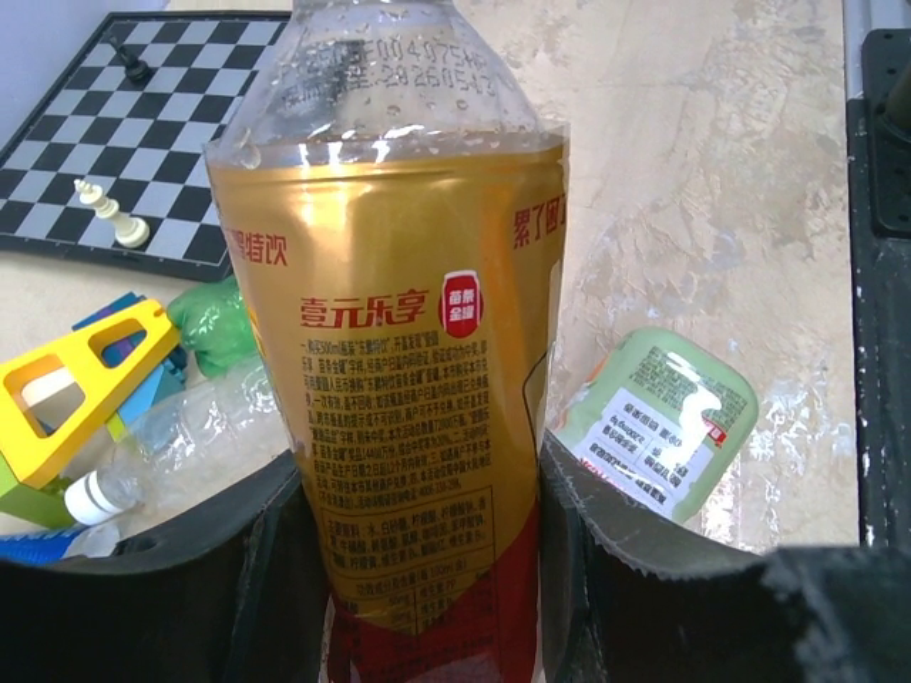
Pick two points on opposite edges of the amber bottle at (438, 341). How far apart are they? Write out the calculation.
True span ≈ 4.9 cm
Edges: (259, 341), (553, 341)
Span in the image = 553 - 259 = 294 px
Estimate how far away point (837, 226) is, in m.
0.381
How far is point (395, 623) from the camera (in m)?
0.095
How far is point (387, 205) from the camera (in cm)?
7.4
